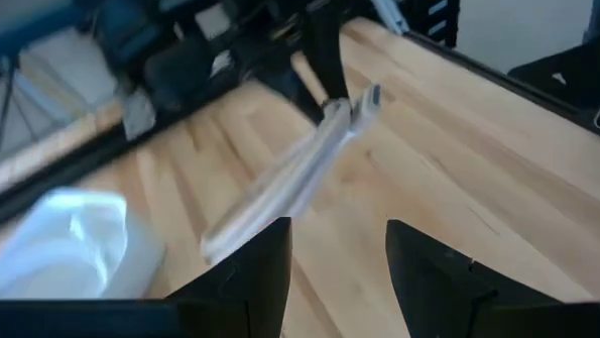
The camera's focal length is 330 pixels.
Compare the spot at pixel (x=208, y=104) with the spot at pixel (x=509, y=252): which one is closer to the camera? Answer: the spot at pixel (x=509, y=252)
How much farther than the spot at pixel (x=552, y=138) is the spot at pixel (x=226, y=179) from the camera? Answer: 99 millimeters
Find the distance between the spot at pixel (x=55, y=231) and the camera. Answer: 370 millimeters
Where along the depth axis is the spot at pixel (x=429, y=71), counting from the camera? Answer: 437 millimeters
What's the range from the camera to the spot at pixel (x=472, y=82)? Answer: 398 millimeters
